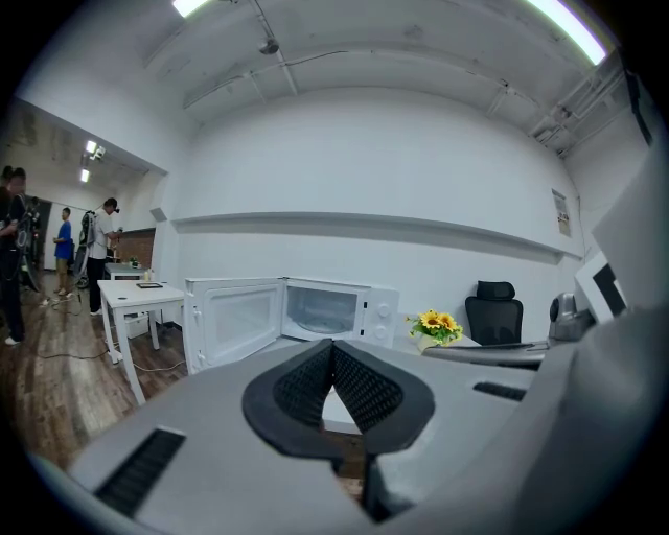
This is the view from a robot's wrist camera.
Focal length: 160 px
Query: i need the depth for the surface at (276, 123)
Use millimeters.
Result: 1298mm
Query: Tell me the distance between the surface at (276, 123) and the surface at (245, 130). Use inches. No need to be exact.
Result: 17in
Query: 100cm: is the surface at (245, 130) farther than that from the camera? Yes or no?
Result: yes
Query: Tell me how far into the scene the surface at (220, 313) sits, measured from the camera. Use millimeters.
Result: 337mm
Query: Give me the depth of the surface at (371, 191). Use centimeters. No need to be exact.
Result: 113cm
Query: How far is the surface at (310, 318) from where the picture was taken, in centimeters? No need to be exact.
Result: 76cm
